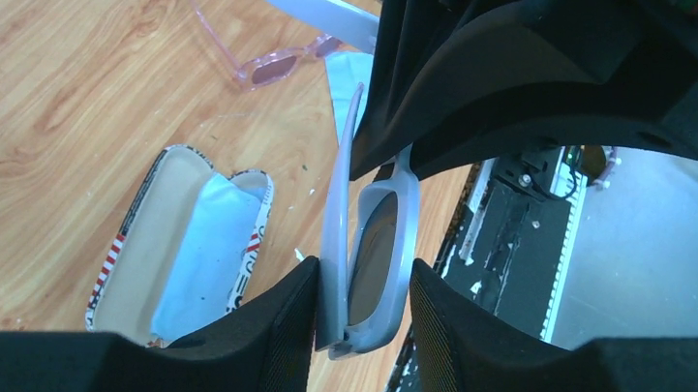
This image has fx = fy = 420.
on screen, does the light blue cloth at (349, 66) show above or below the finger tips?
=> above
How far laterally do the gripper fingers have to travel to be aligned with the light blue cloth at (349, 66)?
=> 2.2 cm to the left
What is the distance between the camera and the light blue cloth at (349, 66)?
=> 46.3 cm
